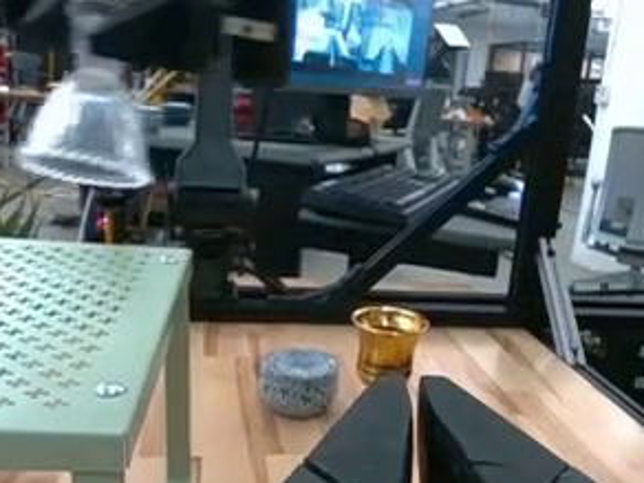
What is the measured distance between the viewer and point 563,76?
30.60 inches

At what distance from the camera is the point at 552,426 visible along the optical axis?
572 mm

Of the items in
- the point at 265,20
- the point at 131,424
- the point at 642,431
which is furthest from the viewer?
the point at 642,431

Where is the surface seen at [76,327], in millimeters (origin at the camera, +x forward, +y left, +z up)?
(278, 95, -33)

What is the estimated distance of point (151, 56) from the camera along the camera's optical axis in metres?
0.37

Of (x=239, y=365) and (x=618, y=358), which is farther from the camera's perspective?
(x=618, y=358)

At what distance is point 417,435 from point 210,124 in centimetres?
65.1

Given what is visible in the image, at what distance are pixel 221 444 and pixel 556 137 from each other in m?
0.52

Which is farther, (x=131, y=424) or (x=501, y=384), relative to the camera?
(x=501, y=384)

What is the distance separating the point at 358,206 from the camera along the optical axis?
3.248 ft

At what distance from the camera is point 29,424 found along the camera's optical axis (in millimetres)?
207

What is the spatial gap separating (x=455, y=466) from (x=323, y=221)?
920mm

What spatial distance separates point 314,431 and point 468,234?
19.20 inches

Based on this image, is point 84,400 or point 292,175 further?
point 292,175

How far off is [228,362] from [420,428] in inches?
21.81

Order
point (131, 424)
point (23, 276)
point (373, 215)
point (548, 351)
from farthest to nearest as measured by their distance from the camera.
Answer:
point (373, 215) > point (548, 351) > point (23, 276) > point (131, 424)

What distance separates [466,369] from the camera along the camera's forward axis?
67.5 cm

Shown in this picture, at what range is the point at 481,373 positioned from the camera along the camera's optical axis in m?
0.67

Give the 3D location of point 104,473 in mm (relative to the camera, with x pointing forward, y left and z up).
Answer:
(207, 63, -68)

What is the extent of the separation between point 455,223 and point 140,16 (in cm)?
67.2

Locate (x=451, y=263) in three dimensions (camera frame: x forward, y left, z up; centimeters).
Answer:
(95.7, -17.5, -3.0)

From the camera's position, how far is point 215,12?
1.268 ft

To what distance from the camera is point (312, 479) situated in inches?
2.78
